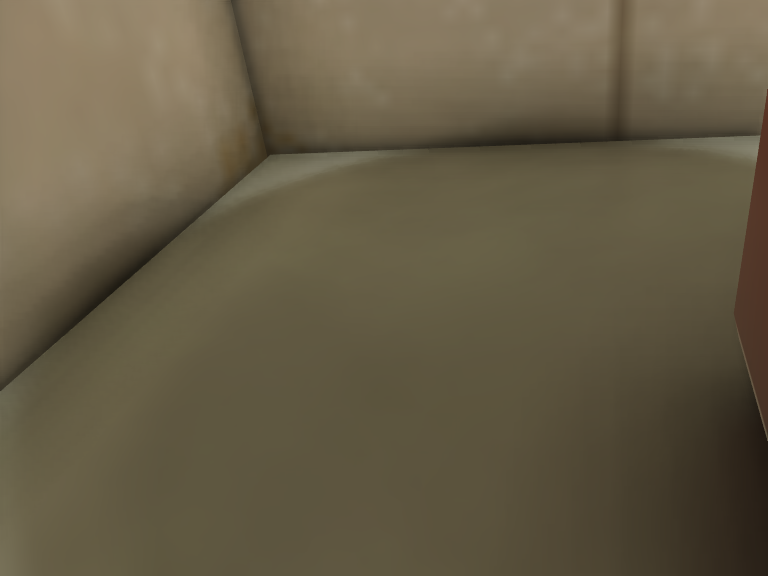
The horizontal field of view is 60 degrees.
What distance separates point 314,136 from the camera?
0.313 meters

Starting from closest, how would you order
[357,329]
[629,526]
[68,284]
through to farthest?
[629,526] < [357,329] < [68,284]

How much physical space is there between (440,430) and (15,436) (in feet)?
0.333

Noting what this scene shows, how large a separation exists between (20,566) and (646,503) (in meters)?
0.116

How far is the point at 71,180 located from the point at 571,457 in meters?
0.165

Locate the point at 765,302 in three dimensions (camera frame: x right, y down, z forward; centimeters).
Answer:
(6.0, 0.2, 10.6)

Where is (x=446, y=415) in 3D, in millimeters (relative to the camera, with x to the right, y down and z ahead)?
(14, 28, 145)

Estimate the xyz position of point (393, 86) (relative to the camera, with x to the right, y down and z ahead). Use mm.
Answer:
(4, -87, 290)

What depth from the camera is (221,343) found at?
182 mm

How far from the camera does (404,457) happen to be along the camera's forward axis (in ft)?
0.446

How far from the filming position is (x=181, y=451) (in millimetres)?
147

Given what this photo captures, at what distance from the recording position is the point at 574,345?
16.0cm

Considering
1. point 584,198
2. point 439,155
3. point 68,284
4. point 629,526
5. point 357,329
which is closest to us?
point 629,526

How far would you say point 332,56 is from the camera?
0.290 metres

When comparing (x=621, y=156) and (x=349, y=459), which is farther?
(x=621, y=156)

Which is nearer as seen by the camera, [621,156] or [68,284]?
[68,284]

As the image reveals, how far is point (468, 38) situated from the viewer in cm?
27.1

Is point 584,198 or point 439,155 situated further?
point 439,155

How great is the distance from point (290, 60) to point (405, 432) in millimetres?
208

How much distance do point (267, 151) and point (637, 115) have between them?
0.168 metres

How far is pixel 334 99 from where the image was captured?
0.300m

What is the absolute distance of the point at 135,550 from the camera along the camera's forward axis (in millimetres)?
125

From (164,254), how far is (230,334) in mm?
68
